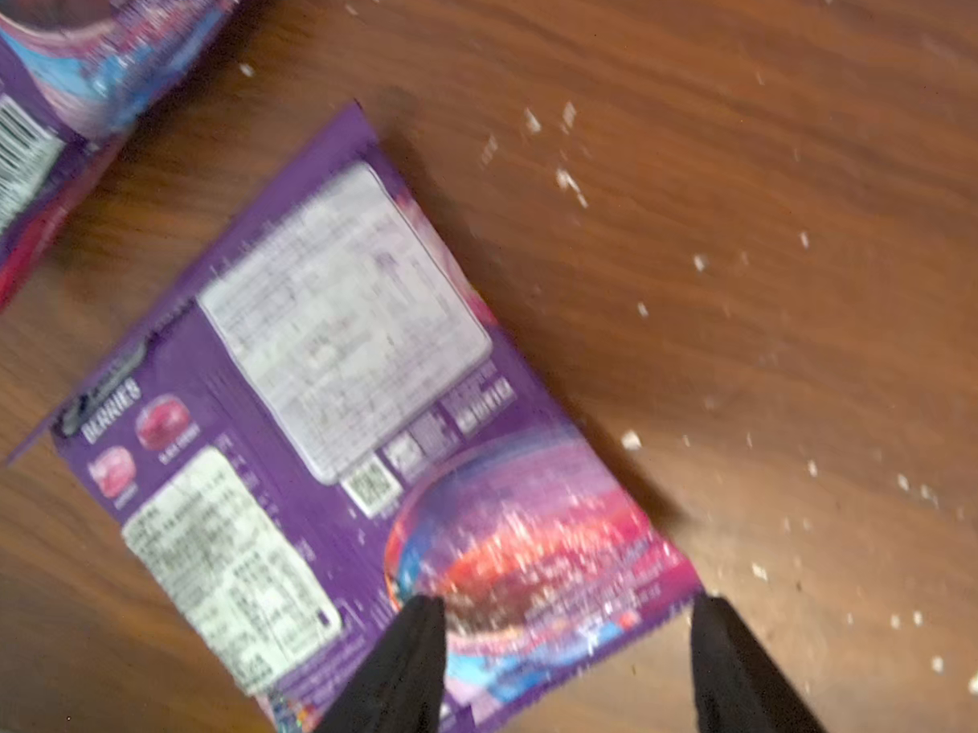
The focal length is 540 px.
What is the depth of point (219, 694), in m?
0.174
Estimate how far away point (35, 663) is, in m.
0.177
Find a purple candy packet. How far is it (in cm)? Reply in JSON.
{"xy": [326, 450], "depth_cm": 14.2}
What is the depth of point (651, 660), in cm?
16.4
